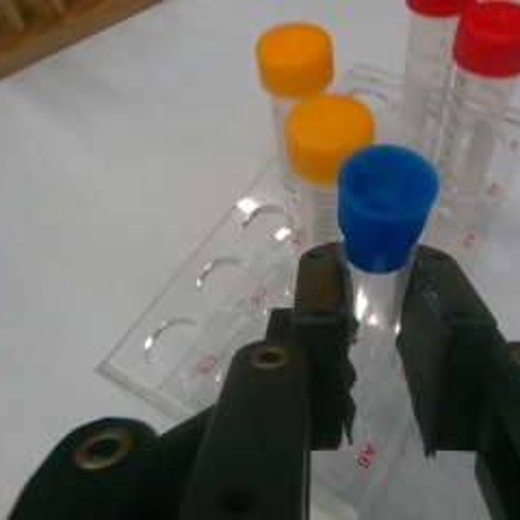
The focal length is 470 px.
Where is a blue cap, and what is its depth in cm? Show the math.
Pixel: (388, 178)
Opposite edges: (388, 146), (388, 271)
Size in the image = 271 - 146 = 125 px
Physical size ≈ 2.1 cm
Distance from the camera = focal length * physical size / size in the image = 470 * 2.1 / 125 = 7.9 cm
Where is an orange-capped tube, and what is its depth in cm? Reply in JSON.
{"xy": [332, 120], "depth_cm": 10.6}
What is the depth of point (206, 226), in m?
0.24
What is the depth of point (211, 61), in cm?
32.7
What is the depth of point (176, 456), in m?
0.06
